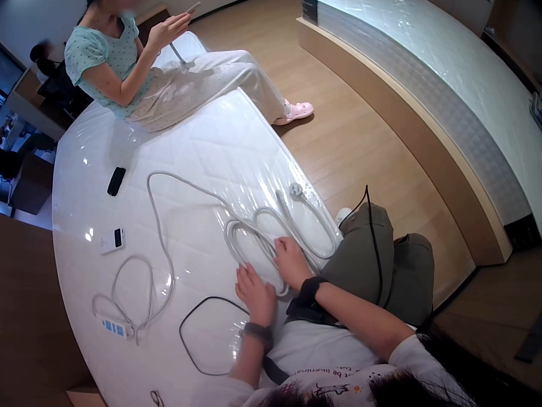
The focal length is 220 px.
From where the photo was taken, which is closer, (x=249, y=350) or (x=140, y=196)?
(x=249, y=350)

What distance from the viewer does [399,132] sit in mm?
1019

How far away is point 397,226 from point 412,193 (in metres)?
0.186

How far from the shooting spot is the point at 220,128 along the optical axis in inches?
26.11

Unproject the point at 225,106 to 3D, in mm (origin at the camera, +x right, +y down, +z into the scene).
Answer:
(-154, -333, 698)

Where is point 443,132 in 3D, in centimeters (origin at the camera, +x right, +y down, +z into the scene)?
(77.9, -32.5, 73.7)

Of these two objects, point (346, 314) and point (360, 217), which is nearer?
point (346, 314)

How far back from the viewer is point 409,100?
0.840 meters

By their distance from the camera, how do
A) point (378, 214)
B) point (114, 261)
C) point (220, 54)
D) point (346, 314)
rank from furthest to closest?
1. point (220, 54)
2. point (114, 261)
3. point (378, 214)
4. point (346, 314)

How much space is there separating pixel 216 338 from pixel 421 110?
1.222m

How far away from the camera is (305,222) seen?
543 millimetres

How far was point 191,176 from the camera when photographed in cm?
61.9

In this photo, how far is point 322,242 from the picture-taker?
0.529m

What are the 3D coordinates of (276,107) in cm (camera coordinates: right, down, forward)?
(3.0, -46.7, 101.3)

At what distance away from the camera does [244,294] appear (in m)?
0.481

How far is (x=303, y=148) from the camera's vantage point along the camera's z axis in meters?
1.156

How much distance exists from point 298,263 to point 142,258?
0.467 meters

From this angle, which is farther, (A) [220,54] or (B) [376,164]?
(B) [376,164]

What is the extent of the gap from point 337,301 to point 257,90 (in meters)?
0.787

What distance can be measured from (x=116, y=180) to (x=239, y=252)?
0.556m

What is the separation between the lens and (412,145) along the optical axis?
3.154 feet

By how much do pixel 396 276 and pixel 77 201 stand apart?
4.113ft

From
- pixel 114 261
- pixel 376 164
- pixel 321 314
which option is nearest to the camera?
pixel 321 314
